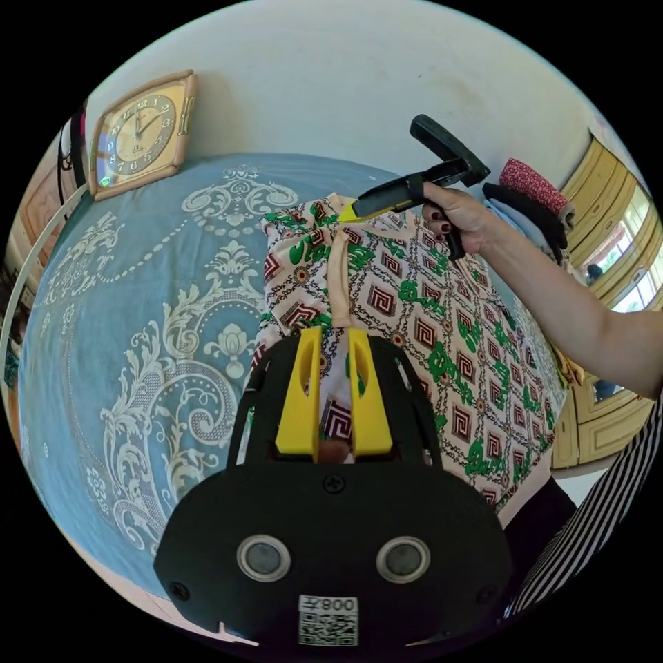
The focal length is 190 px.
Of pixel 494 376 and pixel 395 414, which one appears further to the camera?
pixel 494 376

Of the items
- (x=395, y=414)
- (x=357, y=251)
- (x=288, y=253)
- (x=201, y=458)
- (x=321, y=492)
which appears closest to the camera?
(x=321, y=492)

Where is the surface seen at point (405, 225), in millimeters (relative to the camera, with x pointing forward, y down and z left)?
(363, -237, -147)

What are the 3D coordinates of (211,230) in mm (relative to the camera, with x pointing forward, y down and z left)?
(237, -162, 190)

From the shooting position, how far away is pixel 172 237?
0.214 m

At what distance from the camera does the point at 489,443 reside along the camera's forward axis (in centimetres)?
20.2

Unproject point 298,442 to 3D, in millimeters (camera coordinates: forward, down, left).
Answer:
(62, 37, 13)

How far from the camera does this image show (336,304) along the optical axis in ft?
0.719

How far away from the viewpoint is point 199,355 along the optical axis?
0.167 m

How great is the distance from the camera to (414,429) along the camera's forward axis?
0.216 ft

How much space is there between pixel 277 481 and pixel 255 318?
0.593 feet

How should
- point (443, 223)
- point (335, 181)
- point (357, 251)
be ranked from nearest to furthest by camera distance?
point (443, 223), point (357, 251), point (335, 181)

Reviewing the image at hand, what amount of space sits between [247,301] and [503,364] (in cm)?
42.1

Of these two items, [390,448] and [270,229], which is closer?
[390,448]

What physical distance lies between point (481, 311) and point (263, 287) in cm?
38.1

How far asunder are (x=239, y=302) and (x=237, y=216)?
178mm

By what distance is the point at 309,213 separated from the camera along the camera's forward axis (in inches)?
10.98

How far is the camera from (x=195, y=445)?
130 millimetres

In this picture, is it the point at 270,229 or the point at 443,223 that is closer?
the point at 443,223

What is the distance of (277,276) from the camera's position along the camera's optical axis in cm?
21.4

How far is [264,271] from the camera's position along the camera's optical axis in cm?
21.5

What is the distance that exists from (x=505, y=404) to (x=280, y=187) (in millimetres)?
588

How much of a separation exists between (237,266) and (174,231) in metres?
0.154
